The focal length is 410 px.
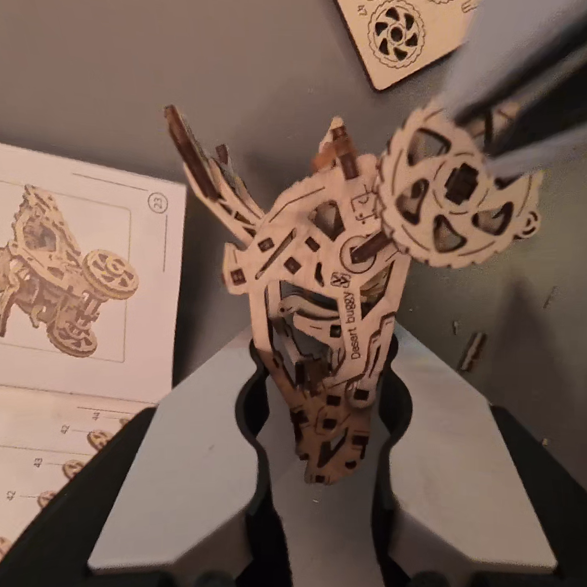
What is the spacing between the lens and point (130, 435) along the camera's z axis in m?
0.084

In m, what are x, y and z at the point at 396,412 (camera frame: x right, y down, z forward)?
(0.026, 0.030, 0.095)

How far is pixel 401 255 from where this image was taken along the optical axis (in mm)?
108

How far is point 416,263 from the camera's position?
176mm

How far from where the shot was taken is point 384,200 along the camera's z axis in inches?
3.49

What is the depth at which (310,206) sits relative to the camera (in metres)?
0.109

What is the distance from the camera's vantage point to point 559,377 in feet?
0.596

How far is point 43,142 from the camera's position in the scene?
0.165 metres

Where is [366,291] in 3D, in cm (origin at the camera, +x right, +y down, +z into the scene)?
(2.2, 0.1, 11.6)

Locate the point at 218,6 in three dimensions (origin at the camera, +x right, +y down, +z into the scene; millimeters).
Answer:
(-24, -98, 168)

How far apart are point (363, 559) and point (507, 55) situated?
202 millimetres

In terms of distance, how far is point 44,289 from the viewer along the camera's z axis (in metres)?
0.149

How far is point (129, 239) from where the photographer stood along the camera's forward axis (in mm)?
146
